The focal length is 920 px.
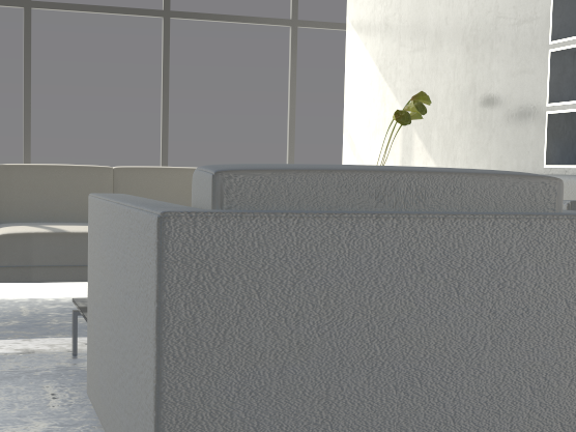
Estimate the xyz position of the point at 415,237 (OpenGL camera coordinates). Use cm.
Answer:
(18, -3, -131)

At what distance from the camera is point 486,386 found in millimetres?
1359

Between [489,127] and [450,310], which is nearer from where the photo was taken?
[450,310]

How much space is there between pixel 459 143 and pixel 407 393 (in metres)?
3.31

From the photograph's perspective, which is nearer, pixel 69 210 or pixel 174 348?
pixel 174 348

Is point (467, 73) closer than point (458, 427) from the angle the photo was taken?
No

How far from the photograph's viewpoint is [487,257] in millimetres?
1348

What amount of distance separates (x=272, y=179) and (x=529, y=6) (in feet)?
9.75

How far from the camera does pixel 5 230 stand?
3.89 metres

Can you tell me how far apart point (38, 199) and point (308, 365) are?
340cm

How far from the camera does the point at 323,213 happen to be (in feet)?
4.16

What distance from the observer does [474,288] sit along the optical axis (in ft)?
4.41

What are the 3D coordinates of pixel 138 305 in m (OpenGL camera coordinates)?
(-0.22, -0.13, -1.33)

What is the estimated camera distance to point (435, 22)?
15.6ft

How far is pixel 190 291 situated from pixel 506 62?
321 centimetres

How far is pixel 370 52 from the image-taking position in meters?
5.52

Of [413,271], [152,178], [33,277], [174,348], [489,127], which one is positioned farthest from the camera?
[152,178]

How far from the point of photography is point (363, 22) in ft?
18.5

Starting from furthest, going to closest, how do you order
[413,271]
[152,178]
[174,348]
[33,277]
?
[152,178] → [33,277] → [413,271] → [174,348]

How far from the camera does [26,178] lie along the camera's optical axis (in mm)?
4397

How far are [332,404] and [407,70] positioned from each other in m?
3.96

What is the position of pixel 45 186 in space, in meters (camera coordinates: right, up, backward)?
(-1.18, 0.14, -4.43)

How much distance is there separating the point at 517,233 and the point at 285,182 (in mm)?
352
